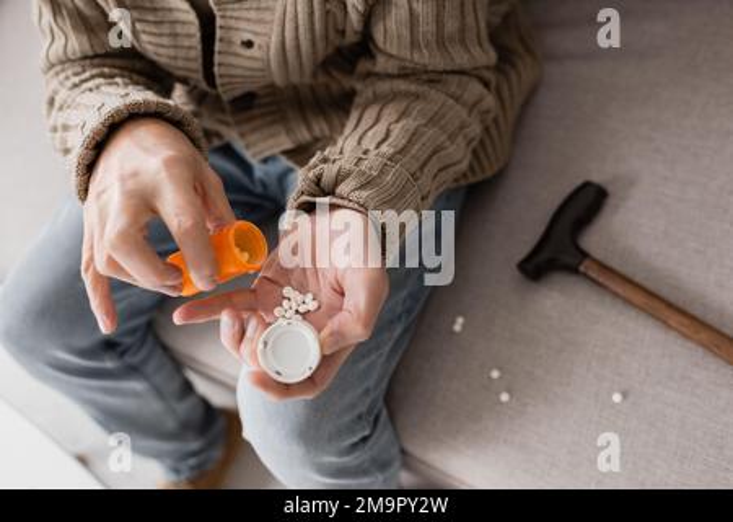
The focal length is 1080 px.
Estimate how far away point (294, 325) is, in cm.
82.9
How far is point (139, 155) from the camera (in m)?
0.822
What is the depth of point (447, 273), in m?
1.018
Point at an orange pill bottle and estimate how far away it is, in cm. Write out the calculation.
Pixel: (228, 255)
Edge pixels: (183, 276), (264, 237)
Size in pixels = √((264 - 183)² + (276 - 237)²) = 90 px
Actual size ≈ 6.8 cm
Distance from the camera = focal length × actual size / size in pixels = 1080 × 6.8 / 90 = 81.6 cm
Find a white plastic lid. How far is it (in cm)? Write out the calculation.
Pixel: (289, 351)
Edge pixels: (274, 379), (305, 322)
Size in pixels = √((305 - 274)² + (379 - 322)²) = 65 px
Actual size ≈ 5.0 cm
Distance from the camera = focal length × actual size / size in pixels = 1080 × 5.0 / 65 = 83.1 cm
